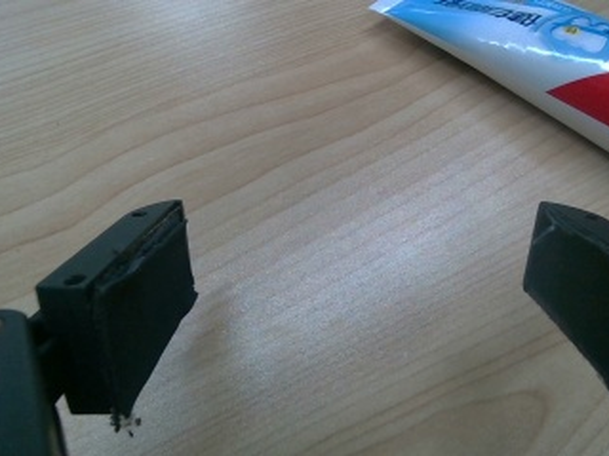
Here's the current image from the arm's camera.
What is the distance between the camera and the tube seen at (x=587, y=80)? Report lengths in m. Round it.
0.13
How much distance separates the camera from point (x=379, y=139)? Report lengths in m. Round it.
0.15
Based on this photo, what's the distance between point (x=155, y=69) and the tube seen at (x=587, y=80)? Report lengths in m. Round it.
0.16
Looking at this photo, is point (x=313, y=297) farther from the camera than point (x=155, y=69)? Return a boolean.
false
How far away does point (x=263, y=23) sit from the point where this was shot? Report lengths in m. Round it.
0.18
